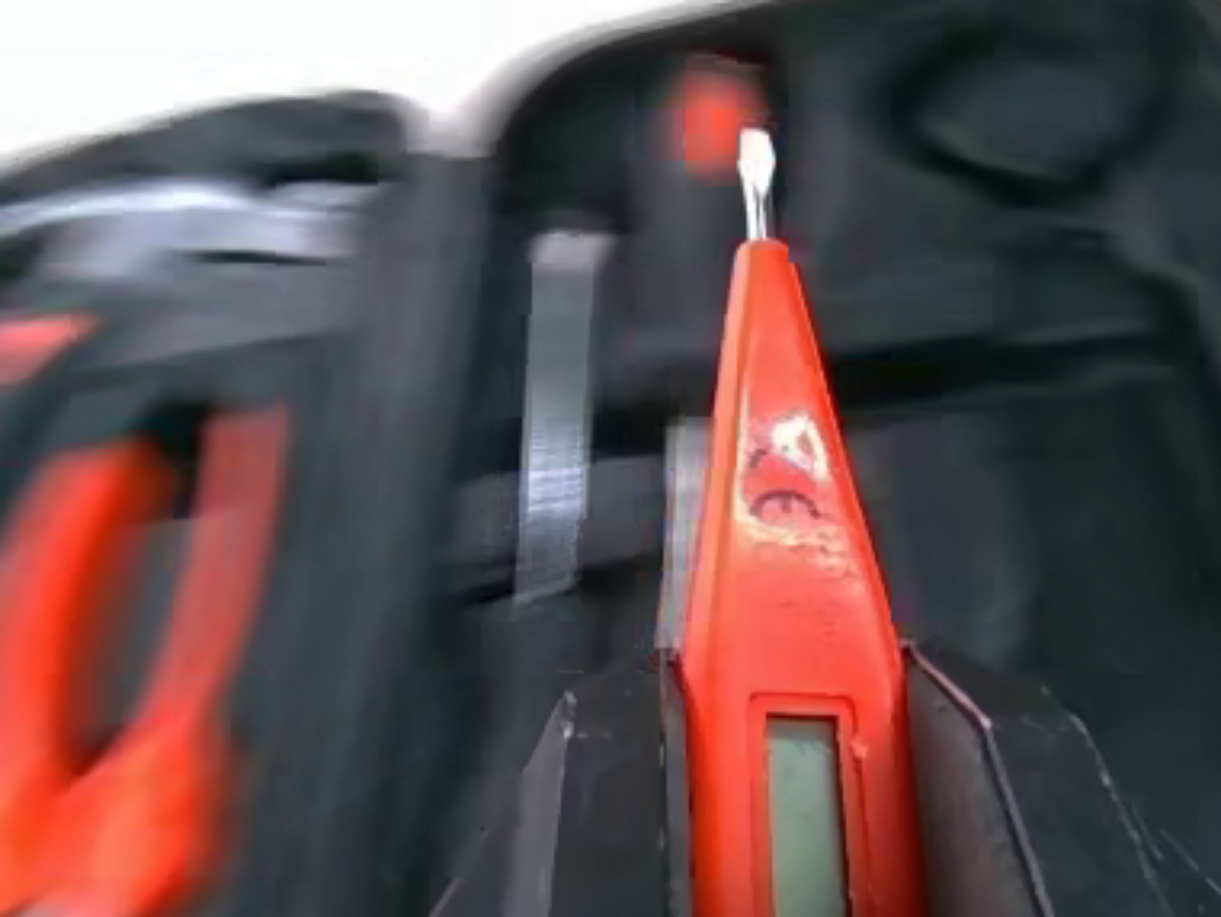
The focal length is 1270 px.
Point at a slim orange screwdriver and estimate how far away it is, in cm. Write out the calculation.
Pixel: (789, 816)
Opposite edges: (686, 745), (907, 740)
Size in pixels = √((907 - 686)² + (745 - 740)²) = 221 px
Actual size ≈ 1.5 cm
Distance from the camera = focal length × actual size / size in pixels = 1270 × 1.5 / 221 = 8.6 cm
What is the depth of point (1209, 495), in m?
0.177
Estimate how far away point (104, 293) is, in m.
0.250
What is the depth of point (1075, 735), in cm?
7.6
